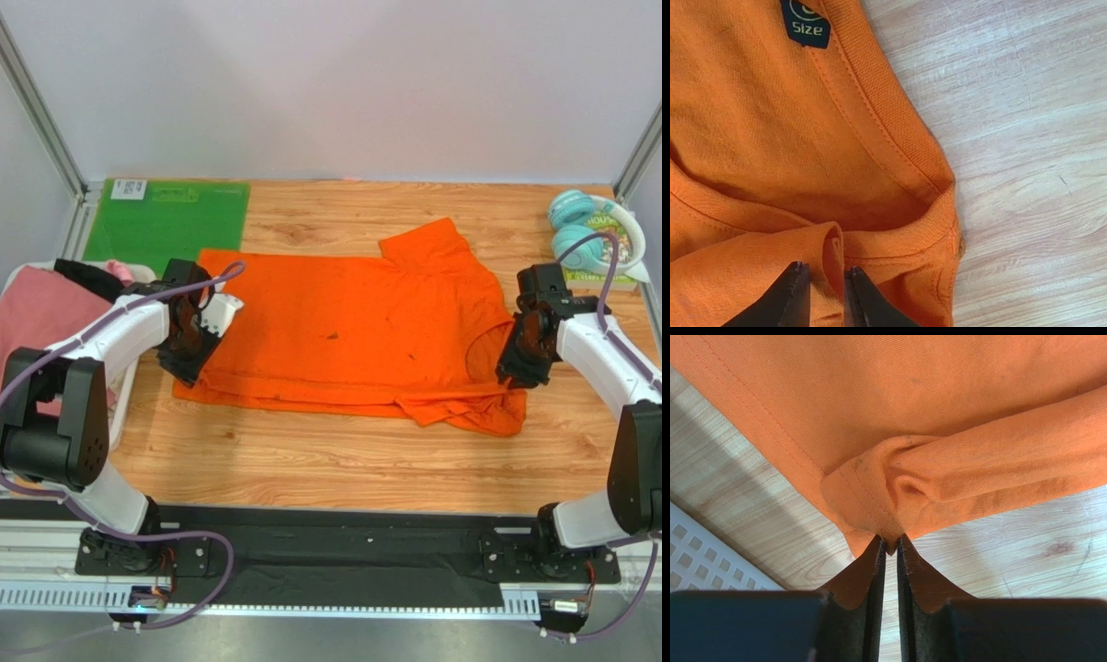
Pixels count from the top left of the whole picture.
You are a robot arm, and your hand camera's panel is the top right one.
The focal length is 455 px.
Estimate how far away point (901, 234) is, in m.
0.17
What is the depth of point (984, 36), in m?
0.15
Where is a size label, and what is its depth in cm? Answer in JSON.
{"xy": [805, 20], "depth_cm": 14.1}
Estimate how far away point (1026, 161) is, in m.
0.17
